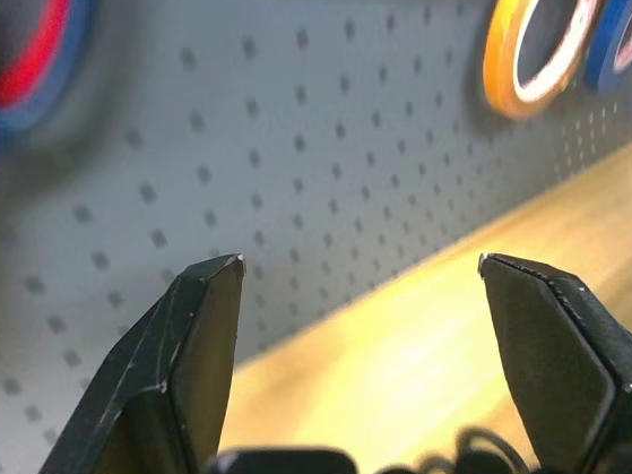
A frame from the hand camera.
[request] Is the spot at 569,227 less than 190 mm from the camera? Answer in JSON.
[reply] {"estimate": false}
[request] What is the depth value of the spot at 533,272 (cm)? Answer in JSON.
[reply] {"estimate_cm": 8.6}
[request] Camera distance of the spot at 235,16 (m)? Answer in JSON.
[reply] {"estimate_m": 0.171}
